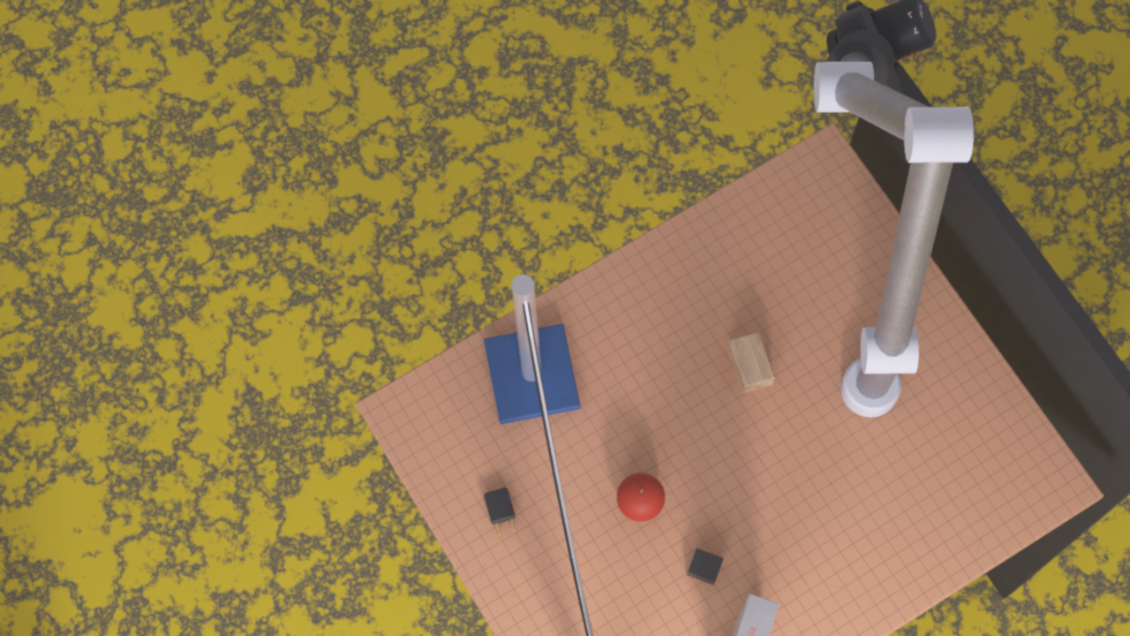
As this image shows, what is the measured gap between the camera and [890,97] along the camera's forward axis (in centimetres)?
205.2

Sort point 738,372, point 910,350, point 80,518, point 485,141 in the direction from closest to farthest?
point 910,350, point 738,372, point 80,518, point 485,141

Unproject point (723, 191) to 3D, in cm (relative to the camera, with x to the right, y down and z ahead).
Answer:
(21.3, -17.0, 256.4)

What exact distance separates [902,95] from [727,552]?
2.177 feet

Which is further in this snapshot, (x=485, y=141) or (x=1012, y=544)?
(x=485, y=141)

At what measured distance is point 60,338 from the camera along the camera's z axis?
3450mm

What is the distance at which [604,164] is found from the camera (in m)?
3.543

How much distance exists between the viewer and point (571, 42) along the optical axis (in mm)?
3622

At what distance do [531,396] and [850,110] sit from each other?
0.591 meters

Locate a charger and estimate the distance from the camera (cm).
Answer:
[500,508], 241.8 cm

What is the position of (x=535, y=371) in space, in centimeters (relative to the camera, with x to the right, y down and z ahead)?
(-3.5, 6.2, 223.4)

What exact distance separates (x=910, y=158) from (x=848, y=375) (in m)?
0.532

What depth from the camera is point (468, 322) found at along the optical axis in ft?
11.319

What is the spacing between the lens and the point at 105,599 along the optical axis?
3.301 meters

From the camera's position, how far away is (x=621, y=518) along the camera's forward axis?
2.426 metres

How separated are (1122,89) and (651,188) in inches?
35.63

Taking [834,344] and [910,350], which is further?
[834,344]

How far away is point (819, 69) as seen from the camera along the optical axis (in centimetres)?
215.9
